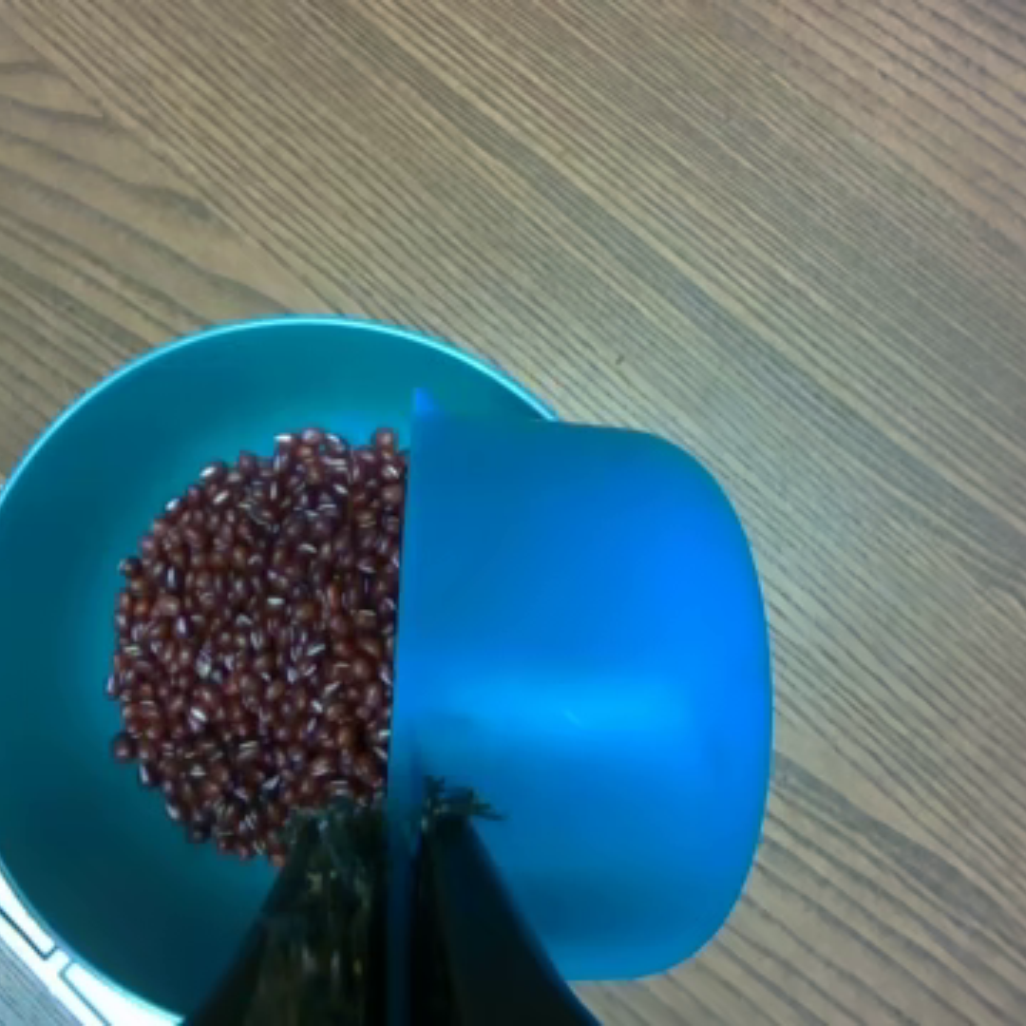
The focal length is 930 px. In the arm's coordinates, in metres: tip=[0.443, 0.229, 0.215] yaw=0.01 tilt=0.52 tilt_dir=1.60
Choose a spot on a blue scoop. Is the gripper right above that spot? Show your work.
Blue scoop: at (579, 685)
Spot straight below the gripper: (426, 672)
Gap right in the image: about 0.017 m
Gap up in the image: about 0.017 m
Image right, in the arm's axes = (cos(yaw), sin(yaw)) = (cos(0.01), sin(0.01)) = (1.000, 0.010)
Image up, in the arm's axes = (-sin(yaw), cos(yaw)) = (-0.010, 1.000)
Move = gap right * image right + gap up * image up = 0.017 * (1.000, 0.010) + 0.017 * (-0.010, 1.000) = (0.017, 0.017) m
New position = tip + move = (0.443, 0.229) + (0.017, 0.017) = (0.460, 0.246) m
Length of the move = sqrt(0.017^2 + 0.017^2) = 0.024 m
Lined up (within 0.02 m)? 0.024 >= 0.02, so no
